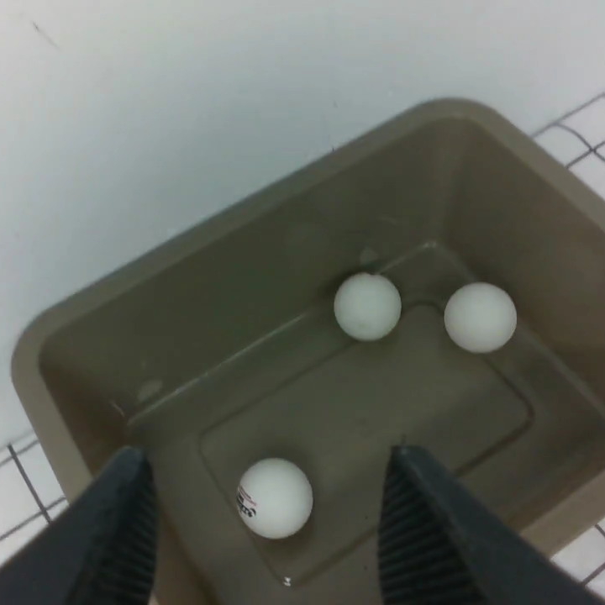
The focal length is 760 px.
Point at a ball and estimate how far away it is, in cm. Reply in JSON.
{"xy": [276, 488], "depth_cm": 38.2}
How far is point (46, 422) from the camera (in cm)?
34.8
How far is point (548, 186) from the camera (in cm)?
39.6
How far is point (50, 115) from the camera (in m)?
0.31
